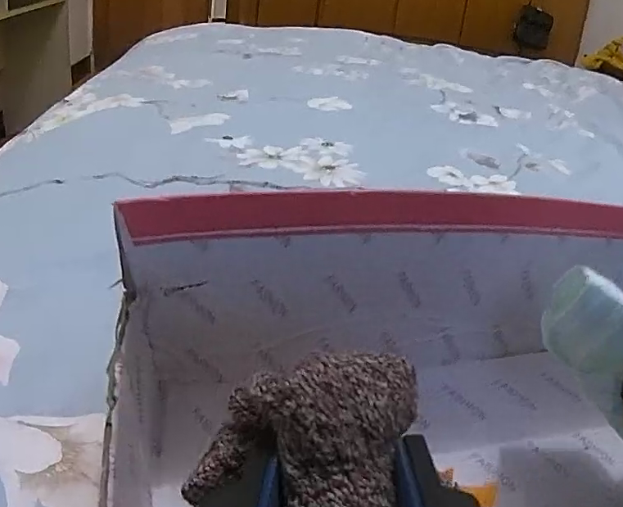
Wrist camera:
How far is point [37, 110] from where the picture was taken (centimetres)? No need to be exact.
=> approximately 187 cm
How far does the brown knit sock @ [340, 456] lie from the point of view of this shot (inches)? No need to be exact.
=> approximately 4 in
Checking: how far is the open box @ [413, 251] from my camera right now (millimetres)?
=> approximately 175 mm
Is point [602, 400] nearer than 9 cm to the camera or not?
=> no
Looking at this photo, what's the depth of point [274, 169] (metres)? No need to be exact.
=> approximately 0.39 m
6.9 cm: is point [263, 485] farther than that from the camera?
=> yes
